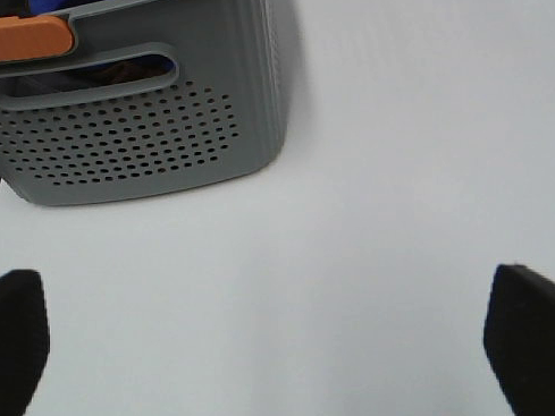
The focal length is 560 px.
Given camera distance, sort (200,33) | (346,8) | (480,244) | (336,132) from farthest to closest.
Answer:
(346,8)
(336,132)
(480,244)
(200,33)

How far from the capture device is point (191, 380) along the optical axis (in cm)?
37.2

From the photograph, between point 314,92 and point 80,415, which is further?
point 314,92

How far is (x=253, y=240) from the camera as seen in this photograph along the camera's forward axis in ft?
1.400

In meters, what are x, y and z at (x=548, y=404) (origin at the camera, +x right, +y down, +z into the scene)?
(0.048, 0.034, 0.104)

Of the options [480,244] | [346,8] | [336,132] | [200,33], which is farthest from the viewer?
[346,8]

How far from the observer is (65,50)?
12.21 inches

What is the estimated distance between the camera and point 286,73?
529 mm

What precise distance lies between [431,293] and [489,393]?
6.9cm

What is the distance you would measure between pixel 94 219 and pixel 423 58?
328mm

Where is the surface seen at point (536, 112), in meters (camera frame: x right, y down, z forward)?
(0.214, -0.079, 0.466)

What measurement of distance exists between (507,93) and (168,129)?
0.293 metres

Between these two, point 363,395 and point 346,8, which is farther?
point 346,8

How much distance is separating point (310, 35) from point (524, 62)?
0.201 metres

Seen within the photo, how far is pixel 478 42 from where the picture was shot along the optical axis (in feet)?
1.715

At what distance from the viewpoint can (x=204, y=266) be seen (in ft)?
1.375

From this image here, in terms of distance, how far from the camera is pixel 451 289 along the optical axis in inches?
15.23

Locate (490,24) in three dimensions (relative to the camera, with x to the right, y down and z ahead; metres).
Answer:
(0.206, -0.178, 0.535)

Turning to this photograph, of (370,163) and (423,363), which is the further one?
(370,163)

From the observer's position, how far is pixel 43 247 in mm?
446

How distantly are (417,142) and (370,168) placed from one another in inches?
1.84

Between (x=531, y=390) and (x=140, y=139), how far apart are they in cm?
33.1

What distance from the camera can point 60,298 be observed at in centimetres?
41.8
